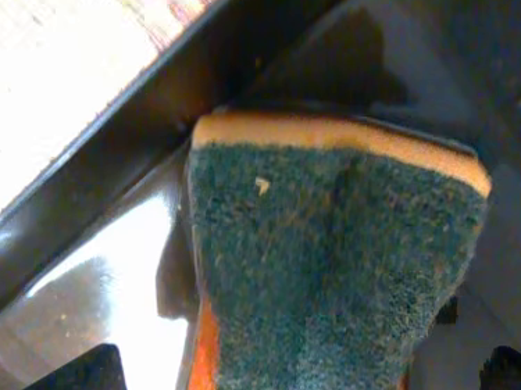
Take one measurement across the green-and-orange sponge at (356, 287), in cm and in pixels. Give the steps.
Real span ≈ 4.4 cm
Edge pixels: (199, 284), (456, 289)
Span in pixels = √((456 - 199)² + (289 - 284)²) = 257 px
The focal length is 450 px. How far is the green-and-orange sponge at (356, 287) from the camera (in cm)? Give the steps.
Distance from the camera = focal length · real span / span in pixels = 450 · 4.4 / 257 = 7.7 cm
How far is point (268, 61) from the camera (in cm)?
9.5
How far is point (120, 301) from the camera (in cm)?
11.3
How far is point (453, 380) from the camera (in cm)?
11.9
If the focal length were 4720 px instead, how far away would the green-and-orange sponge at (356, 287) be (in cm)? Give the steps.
Distance from the camera = focal length · real span / span in pixels = 4720 · 4.4 / 257 = 80.8 cm
